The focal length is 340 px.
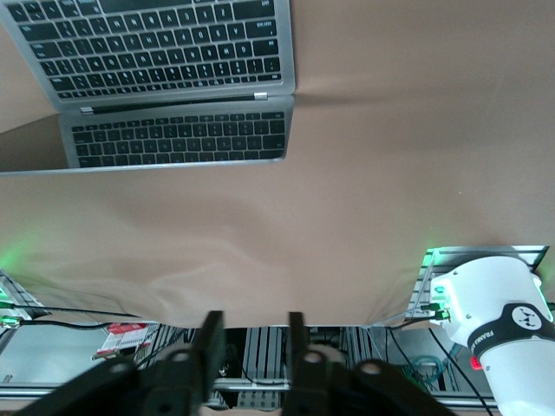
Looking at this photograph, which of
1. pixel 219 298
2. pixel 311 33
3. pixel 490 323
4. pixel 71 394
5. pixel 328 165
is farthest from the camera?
pixel 219 298

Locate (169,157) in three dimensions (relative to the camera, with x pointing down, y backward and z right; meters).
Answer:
(-0.057, -0.365, -0.120)

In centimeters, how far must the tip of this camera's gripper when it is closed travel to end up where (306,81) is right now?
30.5

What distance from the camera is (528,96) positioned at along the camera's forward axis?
1.261ft

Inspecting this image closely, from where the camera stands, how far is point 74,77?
386 millimetres

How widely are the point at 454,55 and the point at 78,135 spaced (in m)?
0.436

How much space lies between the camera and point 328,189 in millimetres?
490

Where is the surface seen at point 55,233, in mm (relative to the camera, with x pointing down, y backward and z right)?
(43, -589, -398)

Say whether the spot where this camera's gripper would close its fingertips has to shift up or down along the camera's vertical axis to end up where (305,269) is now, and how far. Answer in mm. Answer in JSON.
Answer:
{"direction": "down", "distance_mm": 50}

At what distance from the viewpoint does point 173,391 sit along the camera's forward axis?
92 millimetres

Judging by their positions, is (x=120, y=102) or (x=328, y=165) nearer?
(x=120, y=102)

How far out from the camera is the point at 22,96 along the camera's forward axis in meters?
0.408

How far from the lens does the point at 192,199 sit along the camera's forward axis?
51.5 cm

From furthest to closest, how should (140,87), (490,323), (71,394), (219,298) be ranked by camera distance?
(219,298), (490,323), (140,87), (71,394)

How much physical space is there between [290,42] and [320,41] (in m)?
0.032

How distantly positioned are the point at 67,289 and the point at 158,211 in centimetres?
35.4

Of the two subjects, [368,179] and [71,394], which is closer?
[71,394]

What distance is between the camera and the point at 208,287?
0.672 m

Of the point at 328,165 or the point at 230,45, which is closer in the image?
the point at 230,45

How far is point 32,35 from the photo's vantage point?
356 mm

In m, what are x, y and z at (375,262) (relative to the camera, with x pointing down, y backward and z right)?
(0.094, -0.597, 0.171)

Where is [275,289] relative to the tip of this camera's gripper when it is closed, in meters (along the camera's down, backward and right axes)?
(0.100, -0.503, 0.002)

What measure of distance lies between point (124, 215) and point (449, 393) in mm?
1205

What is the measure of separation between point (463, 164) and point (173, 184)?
0.408 m

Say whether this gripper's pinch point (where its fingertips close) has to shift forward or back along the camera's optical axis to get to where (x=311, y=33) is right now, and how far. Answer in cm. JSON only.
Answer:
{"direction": "forward", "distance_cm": 18.6}

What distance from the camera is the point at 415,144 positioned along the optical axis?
433 millimetres

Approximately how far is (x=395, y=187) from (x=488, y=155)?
0.125 m
